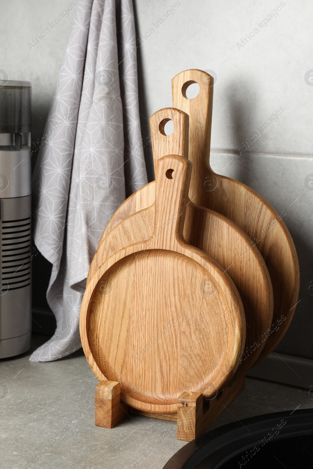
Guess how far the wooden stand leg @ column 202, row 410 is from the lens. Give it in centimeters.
Roughly 94.3 cm.

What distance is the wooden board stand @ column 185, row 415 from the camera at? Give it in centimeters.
Roughly 92.0 cm.

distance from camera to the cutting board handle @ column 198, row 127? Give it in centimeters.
Roughly 104.4 cm.

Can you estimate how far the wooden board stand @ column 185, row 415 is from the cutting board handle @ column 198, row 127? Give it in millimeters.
Roughly 417 mm.

